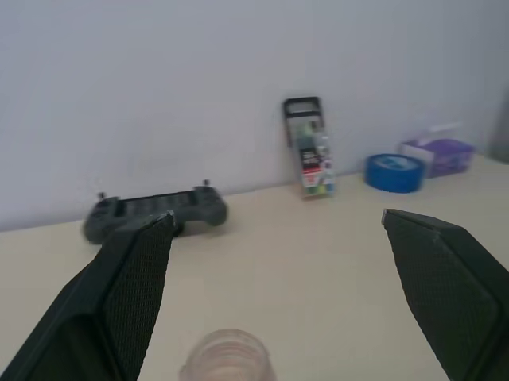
Query: Give me the range from the camera to the game controller seen at [161, 203]. Measure in cm.
Result: 51.3 cm.
Query: Quick check: width of the blue tape roll seen at [395, 171] (cm)?
Result: 11.6 cm.
Query: Find the distance between the blue tape roll seen at [395, 171] and the camera. Measure in cm.
Result: 62.4 cm.
